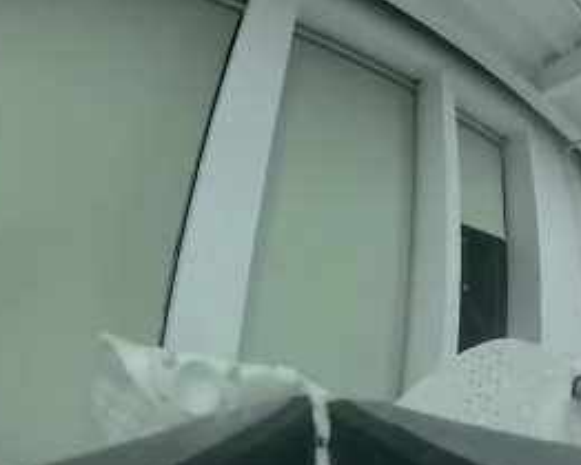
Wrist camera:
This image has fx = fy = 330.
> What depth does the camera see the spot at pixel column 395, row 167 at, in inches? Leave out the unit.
61.5
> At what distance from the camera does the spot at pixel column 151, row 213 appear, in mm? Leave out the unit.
1076
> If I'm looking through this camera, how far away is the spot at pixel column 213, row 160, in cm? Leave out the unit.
104.5
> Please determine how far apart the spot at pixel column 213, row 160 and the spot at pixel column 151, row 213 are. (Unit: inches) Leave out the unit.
10.8
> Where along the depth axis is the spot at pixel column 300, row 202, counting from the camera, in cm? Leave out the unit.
130.6
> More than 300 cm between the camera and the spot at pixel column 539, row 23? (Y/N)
N
